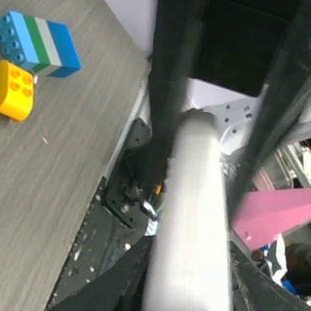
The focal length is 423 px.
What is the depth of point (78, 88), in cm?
61.2
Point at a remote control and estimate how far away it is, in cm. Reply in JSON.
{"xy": [186, 246], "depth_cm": 9.0}
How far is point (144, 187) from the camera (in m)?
0.660
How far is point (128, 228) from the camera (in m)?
0.601
